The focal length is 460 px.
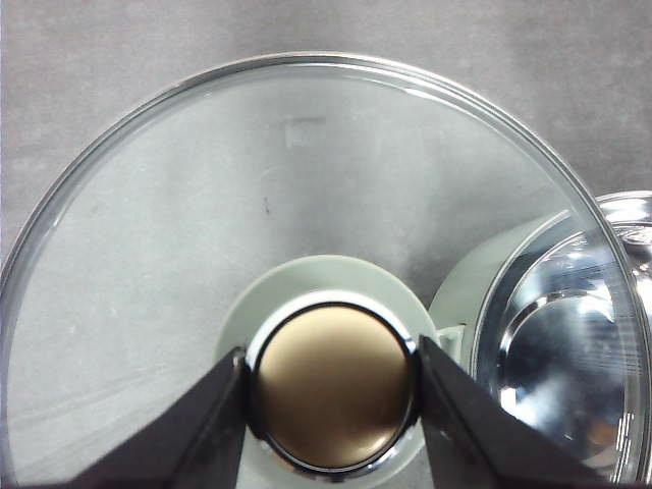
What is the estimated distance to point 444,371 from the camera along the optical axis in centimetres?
10.5

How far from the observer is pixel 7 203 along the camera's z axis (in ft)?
1.33

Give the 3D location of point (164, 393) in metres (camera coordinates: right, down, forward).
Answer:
(-0.143, 0.123, 0.380)

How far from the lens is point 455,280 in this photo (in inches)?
14.92

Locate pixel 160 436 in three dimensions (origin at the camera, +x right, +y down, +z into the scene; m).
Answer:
(-0.031, 0.034, 0.082)

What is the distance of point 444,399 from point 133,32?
1.570 feet

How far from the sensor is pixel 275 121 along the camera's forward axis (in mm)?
439

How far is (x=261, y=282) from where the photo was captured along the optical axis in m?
0.14

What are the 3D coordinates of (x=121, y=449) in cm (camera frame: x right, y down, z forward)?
(-3.7, 3.5, 7.8)

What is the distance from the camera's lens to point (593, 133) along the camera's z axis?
448mm

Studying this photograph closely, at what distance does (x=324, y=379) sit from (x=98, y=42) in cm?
46.1

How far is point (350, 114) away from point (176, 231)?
19.5 centimetres

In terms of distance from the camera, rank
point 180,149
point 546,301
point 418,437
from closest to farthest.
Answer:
1. point 418,437
2. point 546,301
3. point 180,149

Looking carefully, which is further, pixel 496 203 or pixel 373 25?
pixel 373 25

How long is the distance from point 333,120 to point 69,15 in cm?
27.6

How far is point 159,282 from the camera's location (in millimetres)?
399

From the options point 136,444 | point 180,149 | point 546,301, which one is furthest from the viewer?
point 180,149

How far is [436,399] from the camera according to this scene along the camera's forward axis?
10.2 centimetres

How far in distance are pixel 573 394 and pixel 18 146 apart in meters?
0.51

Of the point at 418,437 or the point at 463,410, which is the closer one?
the point at 463,410

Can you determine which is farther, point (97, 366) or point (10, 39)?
point (10, 39)

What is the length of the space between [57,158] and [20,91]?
79 mm

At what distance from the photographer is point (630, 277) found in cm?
17.4
